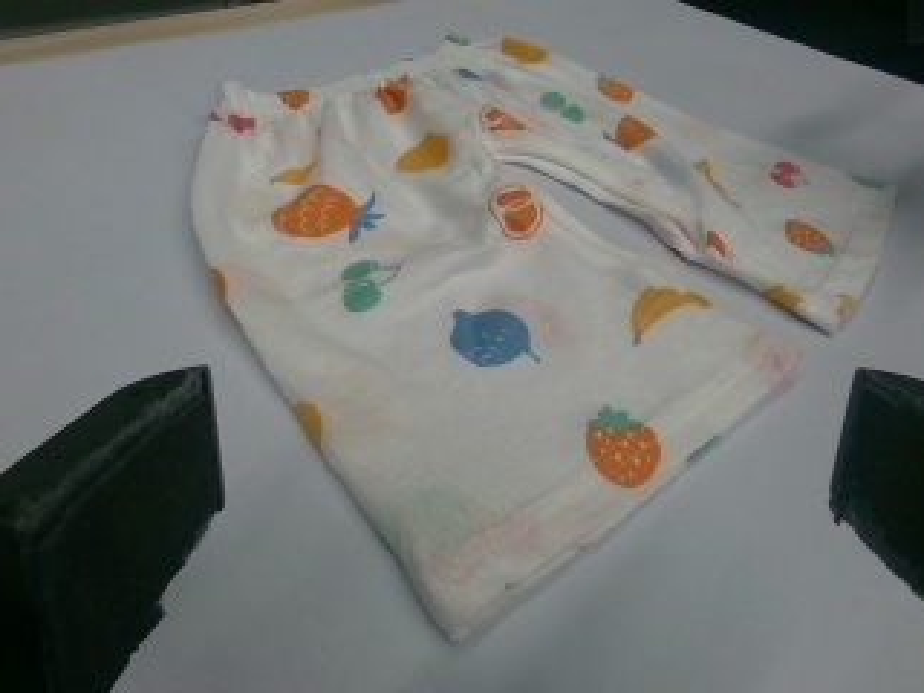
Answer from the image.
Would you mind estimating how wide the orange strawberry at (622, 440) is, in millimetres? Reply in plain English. The orange strawberry at (622, 440) has a width of 23 mm.
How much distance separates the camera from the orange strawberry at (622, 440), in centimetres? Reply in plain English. The orange strawberry at (622, 440) appears at a camera distance of 19.5 cm.
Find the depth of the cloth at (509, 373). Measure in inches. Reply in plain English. In camera coordinates, the cloth at (509, 373) has a depth of 8.3 in.
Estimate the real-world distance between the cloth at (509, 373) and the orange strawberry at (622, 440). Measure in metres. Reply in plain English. From the cloth at (509, 373) to the orange strawberry at (622, 440) it is 0.042 m.
